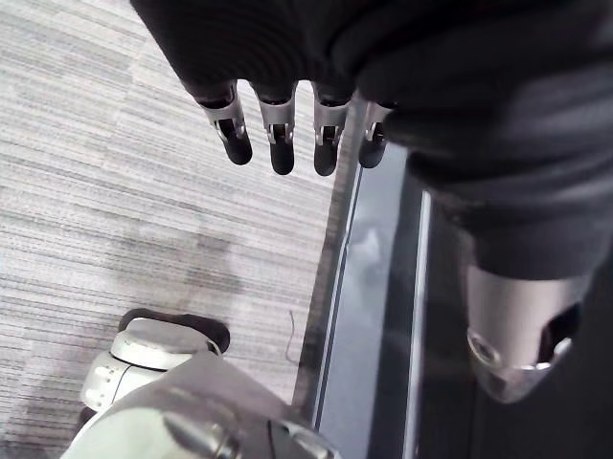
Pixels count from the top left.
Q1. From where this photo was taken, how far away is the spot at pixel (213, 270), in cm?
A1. around 58.7 centimetres

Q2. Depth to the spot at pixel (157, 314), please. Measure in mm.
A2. around 544 millimetres

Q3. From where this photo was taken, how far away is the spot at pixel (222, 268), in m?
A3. around 0.593 metres

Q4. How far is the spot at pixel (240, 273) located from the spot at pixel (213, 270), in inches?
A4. around 2.2 inches

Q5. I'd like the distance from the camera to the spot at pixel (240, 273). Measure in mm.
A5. around 603 millimetres

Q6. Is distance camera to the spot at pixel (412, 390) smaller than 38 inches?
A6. yes

